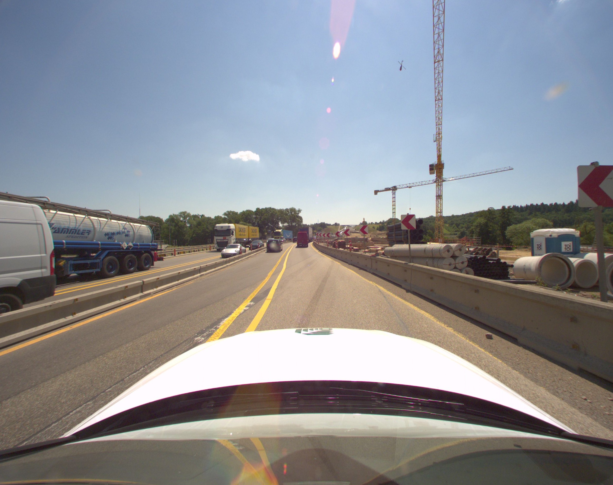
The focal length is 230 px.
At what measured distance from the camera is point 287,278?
9.47m

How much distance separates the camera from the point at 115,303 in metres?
5.66

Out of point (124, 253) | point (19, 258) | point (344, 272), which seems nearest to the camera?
point (19, 258)

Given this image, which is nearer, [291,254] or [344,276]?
[344,276]

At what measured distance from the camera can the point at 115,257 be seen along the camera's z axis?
1118cm

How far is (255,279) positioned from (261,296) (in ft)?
10.8

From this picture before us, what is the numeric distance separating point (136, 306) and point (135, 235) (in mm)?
9561

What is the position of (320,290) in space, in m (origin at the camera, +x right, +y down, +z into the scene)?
(0.30, 1.50, 7.11)

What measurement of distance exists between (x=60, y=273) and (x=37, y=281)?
52 centimetres

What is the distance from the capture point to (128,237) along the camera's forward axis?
12.6 metres

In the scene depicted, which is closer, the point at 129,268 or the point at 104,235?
the point at 104,235

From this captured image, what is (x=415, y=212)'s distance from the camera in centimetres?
718

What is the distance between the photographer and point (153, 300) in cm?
632

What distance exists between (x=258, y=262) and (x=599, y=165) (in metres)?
16.5

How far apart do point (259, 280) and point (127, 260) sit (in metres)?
8.32

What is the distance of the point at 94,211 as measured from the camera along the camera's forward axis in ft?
36.0

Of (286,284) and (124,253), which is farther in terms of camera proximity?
(124,253)

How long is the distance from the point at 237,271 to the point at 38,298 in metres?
7.69

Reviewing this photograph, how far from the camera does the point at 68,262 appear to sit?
18.4 feet

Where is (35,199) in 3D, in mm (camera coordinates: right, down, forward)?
(-10093, -1503, 8401)

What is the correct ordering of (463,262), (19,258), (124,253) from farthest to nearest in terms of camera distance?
(124,253)
(463,262)
(19,258)

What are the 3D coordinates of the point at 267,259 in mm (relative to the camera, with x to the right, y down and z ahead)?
(-3781, 1544, 20033)

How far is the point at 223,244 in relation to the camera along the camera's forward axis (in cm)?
3303
